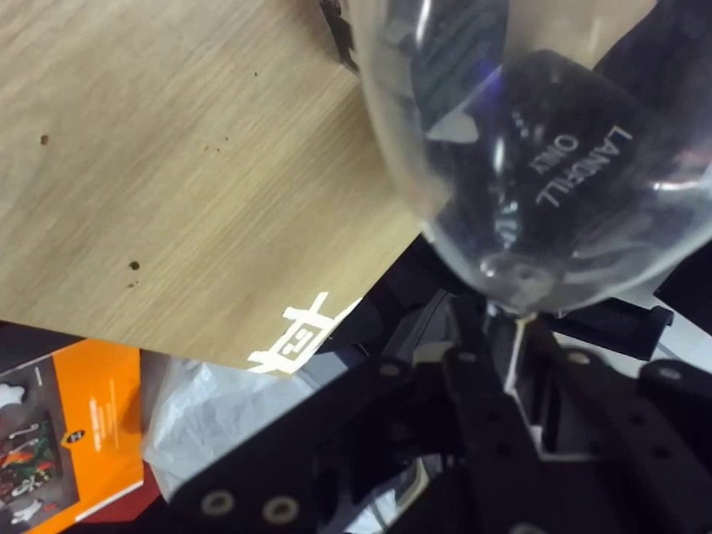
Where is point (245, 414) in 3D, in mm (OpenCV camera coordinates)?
(-127, 170, 639)

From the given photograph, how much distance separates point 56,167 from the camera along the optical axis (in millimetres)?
241

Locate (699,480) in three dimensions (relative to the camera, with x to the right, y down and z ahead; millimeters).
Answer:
(50, 31, 76)

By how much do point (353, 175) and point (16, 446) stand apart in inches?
16.65

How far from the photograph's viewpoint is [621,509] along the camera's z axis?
8.1 centimetres

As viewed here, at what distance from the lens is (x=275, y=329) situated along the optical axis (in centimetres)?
45.5

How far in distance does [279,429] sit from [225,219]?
246mm

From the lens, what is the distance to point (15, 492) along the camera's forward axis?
583mm

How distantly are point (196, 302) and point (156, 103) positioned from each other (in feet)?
0.48

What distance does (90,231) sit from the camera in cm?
27.3

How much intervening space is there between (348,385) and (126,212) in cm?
20.7

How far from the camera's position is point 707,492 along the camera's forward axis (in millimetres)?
73

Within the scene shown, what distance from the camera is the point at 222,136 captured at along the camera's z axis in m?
0.29

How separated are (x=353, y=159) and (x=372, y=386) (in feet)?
0.93

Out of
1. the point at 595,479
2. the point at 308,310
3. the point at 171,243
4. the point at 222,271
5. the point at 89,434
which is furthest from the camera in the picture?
the point at 89,434

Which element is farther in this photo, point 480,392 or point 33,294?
point 33,294

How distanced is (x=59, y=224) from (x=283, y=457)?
0.698 ft

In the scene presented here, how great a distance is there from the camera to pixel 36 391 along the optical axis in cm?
51.2

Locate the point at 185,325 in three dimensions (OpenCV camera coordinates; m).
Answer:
(-0.112, 0.038, 0.368)

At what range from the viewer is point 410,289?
1.24 metres

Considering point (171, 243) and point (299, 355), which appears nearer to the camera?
point (171, 243)

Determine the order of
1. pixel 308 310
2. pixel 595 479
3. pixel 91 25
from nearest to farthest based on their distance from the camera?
pixel 595 479 < pixel 91 25 < pixel 308 310
